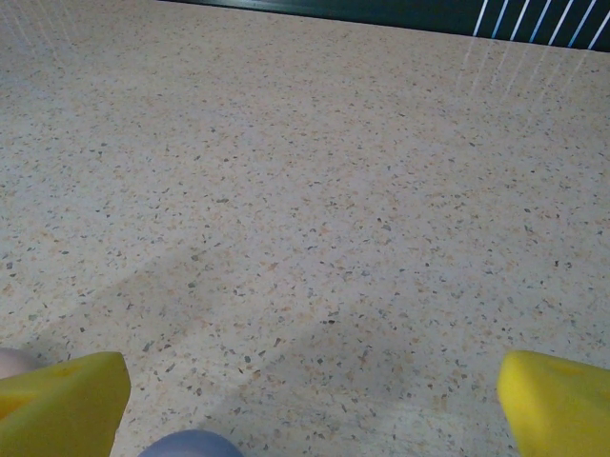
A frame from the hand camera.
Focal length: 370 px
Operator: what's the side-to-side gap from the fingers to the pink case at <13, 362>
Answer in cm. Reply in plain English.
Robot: The lateral move that lines the hand up with the pink case at <13, 362> is 12.2 cm left.
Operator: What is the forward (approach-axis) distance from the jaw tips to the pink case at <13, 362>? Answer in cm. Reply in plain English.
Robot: The pink case at <13, 362> lies ahead of the gripper tips, along the gripper axis, by 4.4 cm.
